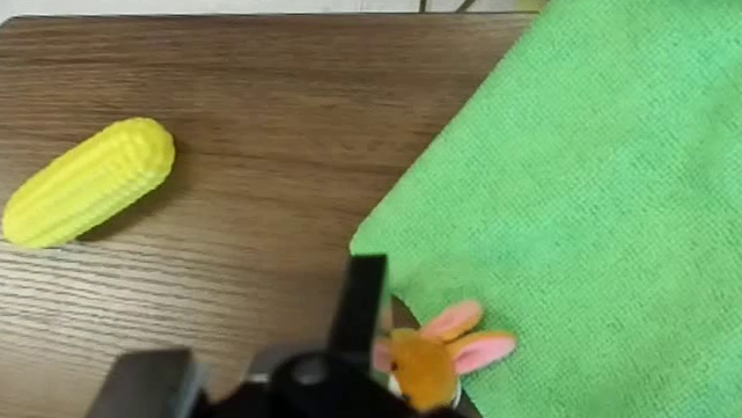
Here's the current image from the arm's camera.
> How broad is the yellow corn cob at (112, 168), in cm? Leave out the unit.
3.3
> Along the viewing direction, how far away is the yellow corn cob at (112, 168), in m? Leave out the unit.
0.360
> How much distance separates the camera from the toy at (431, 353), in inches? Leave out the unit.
12.2
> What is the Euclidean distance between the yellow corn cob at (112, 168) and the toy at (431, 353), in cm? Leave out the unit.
16.2
